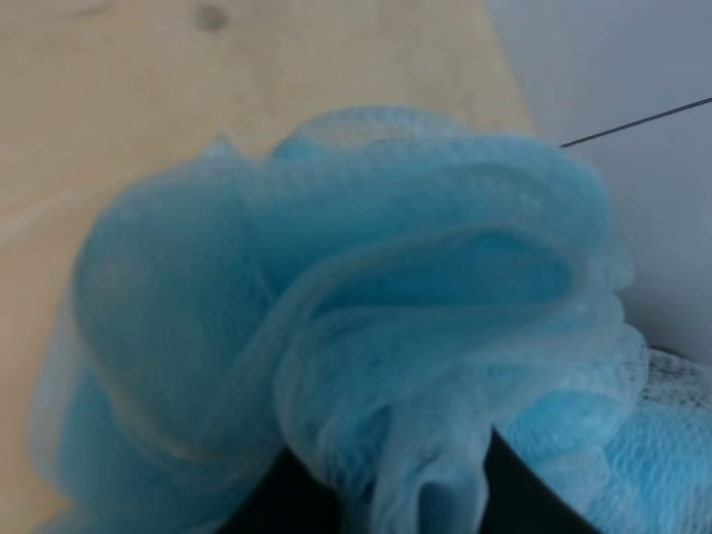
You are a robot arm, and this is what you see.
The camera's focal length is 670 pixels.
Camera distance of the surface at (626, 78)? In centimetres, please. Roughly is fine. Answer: That's 40 cm.
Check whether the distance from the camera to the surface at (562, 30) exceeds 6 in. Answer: yes
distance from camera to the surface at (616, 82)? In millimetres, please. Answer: Approximately 398 mm.
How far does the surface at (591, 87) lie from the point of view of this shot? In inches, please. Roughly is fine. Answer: The surface at (591, 87) sits about 16 in away.
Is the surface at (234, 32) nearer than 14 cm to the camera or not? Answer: no
